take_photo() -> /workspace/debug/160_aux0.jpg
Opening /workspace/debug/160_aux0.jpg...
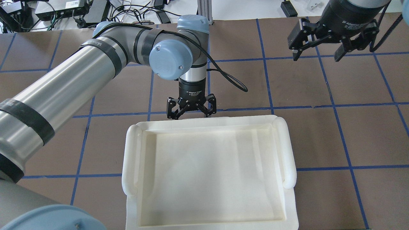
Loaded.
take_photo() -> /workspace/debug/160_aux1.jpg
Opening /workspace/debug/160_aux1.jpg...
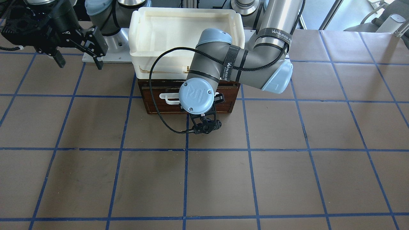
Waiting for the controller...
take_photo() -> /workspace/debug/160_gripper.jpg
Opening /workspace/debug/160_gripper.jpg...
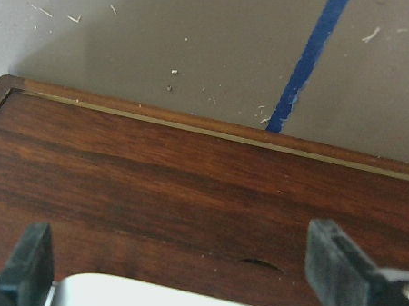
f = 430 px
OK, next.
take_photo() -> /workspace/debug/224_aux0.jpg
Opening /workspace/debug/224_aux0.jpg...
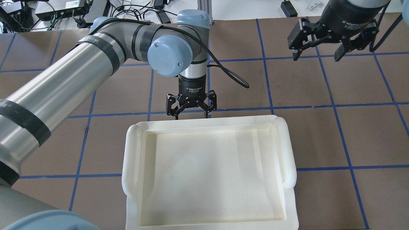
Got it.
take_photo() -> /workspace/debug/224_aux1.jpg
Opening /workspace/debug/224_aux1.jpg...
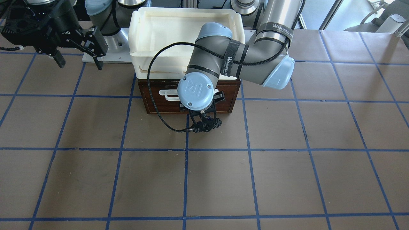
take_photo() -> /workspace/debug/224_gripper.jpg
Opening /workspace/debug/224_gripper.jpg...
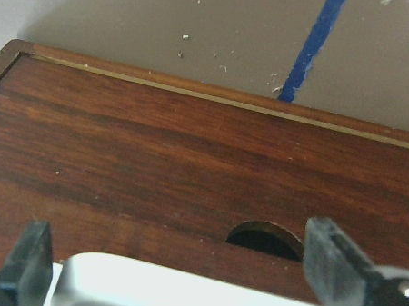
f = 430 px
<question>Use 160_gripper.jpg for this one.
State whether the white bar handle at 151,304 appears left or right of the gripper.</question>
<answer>Left.</answer>
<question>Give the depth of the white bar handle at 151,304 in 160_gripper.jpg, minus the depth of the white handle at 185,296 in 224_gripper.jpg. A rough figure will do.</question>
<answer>3 centimeters.</answer>
